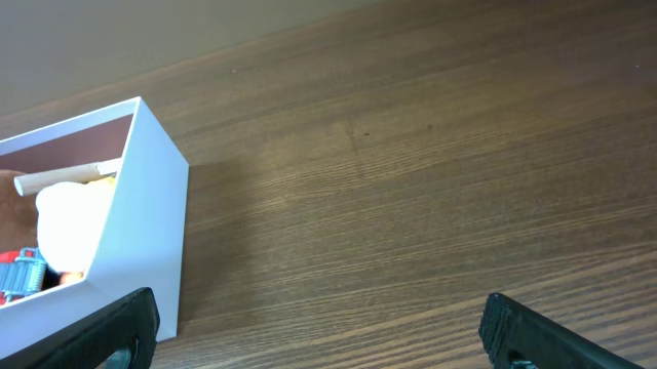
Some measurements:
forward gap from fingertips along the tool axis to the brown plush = 15.8 centimetres.
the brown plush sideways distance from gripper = Left 24.9 centimetres.
